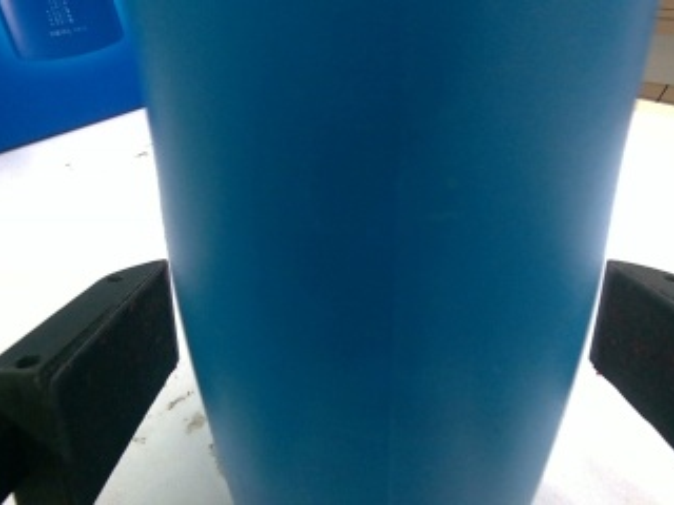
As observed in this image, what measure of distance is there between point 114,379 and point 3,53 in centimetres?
28.9

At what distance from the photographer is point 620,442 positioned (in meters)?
0.122

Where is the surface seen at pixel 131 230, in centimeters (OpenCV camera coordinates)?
(-9.6, -1.0, 21.4)

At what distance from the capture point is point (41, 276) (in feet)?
0.623

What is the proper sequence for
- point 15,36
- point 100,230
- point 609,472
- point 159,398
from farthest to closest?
1. point 15,36
2. point 100,230
3. point 159,398
4. point 609,472

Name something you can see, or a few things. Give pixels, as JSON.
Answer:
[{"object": "bottle", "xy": [390, 243]}]

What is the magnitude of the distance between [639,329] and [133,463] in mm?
125

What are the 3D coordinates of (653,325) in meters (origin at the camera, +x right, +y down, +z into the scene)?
(0.055, 0.013, 0.079)

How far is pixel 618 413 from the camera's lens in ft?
0.423

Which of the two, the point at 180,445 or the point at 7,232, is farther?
the point at 7,232

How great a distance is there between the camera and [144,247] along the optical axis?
20.3cm

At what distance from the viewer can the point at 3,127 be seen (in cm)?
28.2

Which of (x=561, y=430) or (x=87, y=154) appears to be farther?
(x=87, y=154)

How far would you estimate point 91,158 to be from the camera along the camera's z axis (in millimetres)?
278

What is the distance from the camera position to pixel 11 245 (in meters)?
0.209

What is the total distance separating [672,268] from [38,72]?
0.356m

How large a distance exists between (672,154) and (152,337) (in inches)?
11.11

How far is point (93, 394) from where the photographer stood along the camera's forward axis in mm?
66
